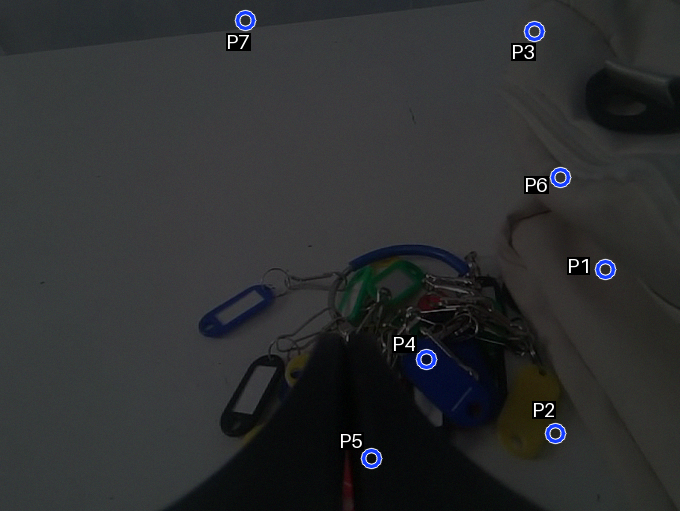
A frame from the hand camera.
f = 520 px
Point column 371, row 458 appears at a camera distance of 7.1cm.
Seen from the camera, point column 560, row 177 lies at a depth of 20.7cm.
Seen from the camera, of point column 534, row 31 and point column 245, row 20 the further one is point column 245, row 20.
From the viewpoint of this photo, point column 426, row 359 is 25.5cm away.
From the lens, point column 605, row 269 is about 26.6cm away.
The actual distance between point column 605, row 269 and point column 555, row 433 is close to 8.4cm.
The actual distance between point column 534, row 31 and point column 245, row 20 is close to 51.6cm.
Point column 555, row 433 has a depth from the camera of 24.3cm.
